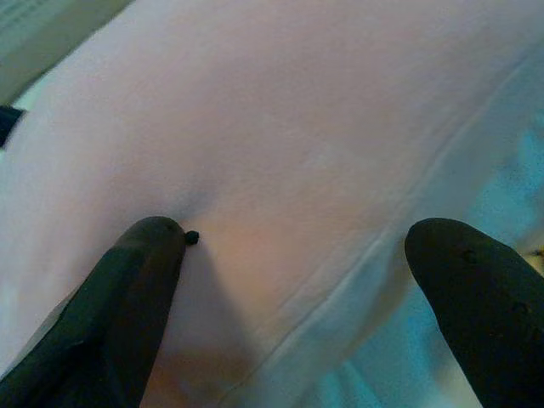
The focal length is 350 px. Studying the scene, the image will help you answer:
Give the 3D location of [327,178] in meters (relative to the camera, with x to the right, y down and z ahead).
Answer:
(0.017, -0.007, 0.103)

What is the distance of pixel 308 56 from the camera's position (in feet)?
0.367

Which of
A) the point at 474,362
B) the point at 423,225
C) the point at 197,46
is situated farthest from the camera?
the point at 197,46

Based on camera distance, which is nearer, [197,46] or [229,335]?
[229,335]

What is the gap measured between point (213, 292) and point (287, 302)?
0.021m

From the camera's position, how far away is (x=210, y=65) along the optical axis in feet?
0.372

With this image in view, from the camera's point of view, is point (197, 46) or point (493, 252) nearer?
point (493, 252)

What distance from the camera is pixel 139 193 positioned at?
0.355 ft

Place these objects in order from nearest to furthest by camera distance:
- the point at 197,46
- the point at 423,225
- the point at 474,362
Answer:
1. the point at 474,362
2. the point at 423,225
3. the point at 197,46

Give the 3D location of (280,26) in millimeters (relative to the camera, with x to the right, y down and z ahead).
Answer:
(3, -55, 107)

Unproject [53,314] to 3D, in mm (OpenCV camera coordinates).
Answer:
(-41, 21, 65)

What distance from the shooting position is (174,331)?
9.0 centimetres

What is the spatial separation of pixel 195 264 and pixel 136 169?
0.125ft

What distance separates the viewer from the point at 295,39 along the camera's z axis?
0.108 meters

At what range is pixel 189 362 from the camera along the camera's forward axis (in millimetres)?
89

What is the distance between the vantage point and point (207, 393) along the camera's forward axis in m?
0.091

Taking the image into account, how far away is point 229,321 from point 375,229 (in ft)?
0.158

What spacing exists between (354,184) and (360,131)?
0.057ft

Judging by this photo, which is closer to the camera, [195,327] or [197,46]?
[195,327]

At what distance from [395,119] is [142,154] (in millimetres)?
82

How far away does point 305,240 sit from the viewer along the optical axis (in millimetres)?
96

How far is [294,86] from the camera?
11.3 cm

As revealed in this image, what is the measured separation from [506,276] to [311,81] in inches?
3.06
